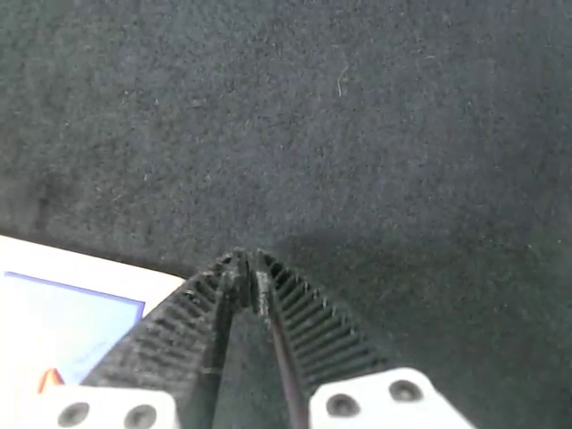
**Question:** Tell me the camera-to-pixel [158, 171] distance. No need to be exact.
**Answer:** I'd say 15 cm.

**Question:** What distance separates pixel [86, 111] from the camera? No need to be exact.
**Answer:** It's about 15 cm away.

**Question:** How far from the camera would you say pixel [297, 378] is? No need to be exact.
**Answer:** Approximately 8 cm.

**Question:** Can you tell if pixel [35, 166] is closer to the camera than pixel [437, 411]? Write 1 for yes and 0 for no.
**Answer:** 0

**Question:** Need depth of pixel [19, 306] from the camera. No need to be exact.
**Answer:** Around 14 cm.

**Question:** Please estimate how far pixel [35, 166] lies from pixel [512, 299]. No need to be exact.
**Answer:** That's roughly 18 cm.

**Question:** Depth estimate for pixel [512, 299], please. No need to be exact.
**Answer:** Looks like 15 cm.

